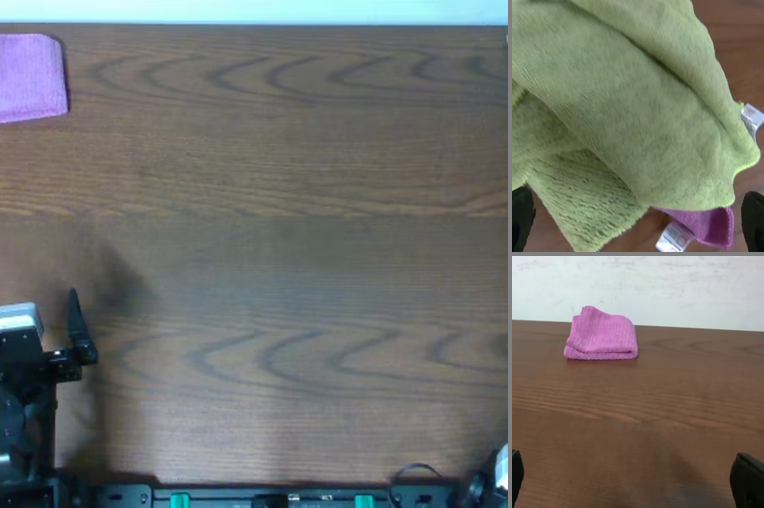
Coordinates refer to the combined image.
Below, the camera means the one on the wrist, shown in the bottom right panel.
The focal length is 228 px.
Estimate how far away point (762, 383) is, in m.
0.40
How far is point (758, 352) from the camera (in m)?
0.49
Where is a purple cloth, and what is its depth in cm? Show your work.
Location: (603, 334)
Endpoints: (570, 332), (635, 332)
Apparent size = 635 − 570 = 65 px
Actual size ≈ 13.8 cm
Distance = focal length × actual size / apparent size = 228 × 13.8 / 65 = 48.4 cm
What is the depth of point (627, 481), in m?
0.26
